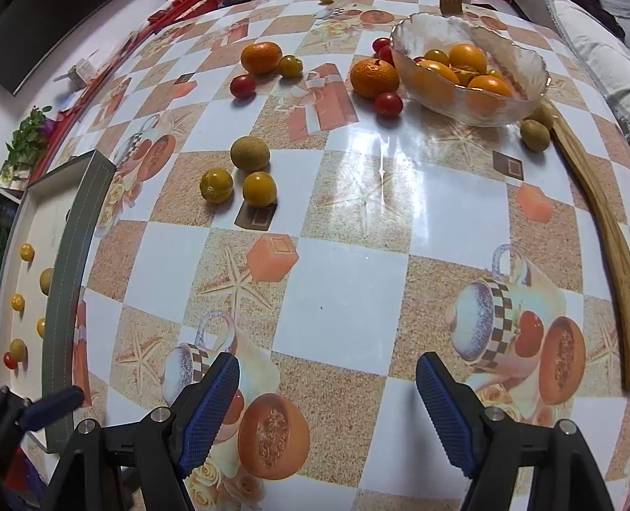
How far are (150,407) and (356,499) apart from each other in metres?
0.144

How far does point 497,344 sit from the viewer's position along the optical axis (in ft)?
0.407

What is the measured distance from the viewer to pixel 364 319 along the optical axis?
143mm

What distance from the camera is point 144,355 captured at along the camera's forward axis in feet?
0.525

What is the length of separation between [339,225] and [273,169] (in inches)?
2.54

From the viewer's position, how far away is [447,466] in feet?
0.350

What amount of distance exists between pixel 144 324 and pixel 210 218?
8.8 centimetres

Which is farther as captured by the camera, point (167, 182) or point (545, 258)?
point (167, 182)

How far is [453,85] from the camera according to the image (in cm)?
13.1

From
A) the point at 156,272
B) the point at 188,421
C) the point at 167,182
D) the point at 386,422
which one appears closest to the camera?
the point at 188,421

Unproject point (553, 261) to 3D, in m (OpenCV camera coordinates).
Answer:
(0.149, -0.001, 0.131)

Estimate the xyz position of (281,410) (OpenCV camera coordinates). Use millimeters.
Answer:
(-19, 82, 134)

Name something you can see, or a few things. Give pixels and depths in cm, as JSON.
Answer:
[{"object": "tangerine", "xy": [261, 57], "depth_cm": 21.2}]

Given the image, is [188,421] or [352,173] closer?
[188,421]

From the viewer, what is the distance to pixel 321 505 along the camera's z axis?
111mm

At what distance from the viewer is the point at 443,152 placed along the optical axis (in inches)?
6.68

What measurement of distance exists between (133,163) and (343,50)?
235mm

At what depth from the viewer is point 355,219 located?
163 mm
